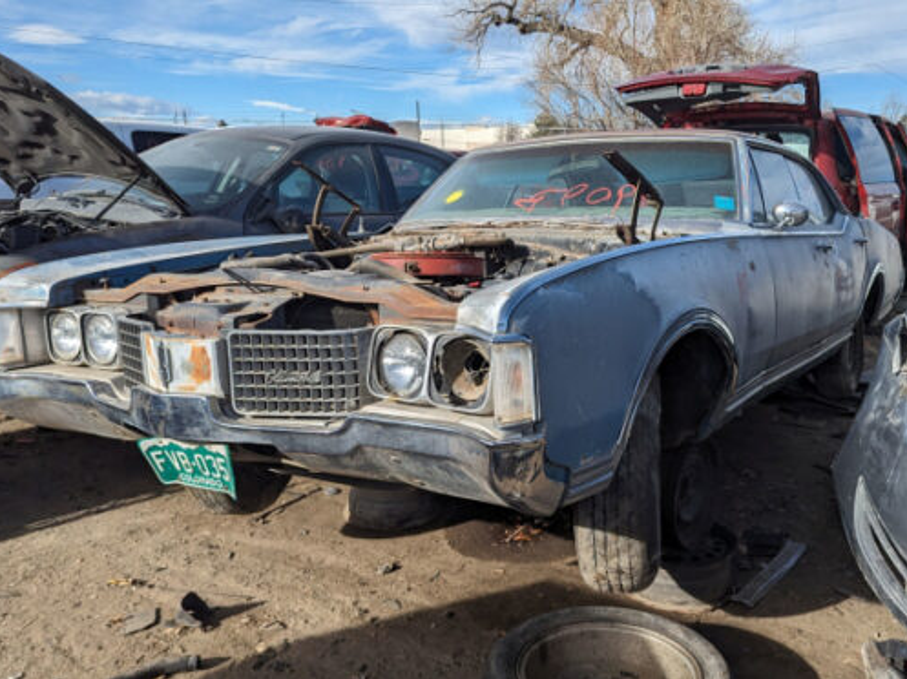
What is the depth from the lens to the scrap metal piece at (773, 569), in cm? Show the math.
Edge pixels: (801, 541), (739, 605)
Physical size across the view ≈ 32.6 cm
Size in pixels = sqrt((801 - 739)^2 + (605 - 541)^2) = 89 px
Focal length ≈ 800 px
Distance from the camera = focal length * physical size / size in pixels = 800 * 32.6 / 89 = 293.0 cm
